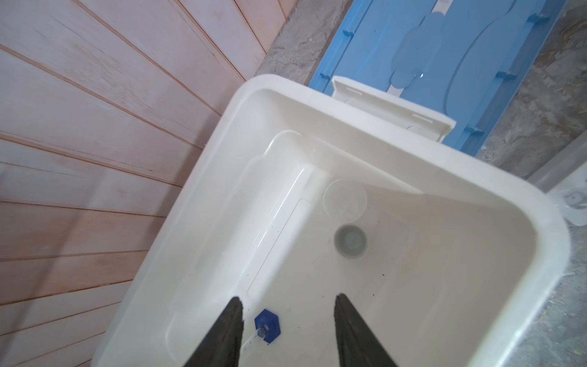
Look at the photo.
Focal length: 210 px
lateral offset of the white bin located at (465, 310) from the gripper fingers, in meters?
Right 0.114 meters
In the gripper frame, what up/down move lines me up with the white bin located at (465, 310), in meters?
Down 0.034 meters
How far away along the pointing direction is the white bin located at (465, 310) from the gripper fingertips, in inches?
Approximately 0.8 inches
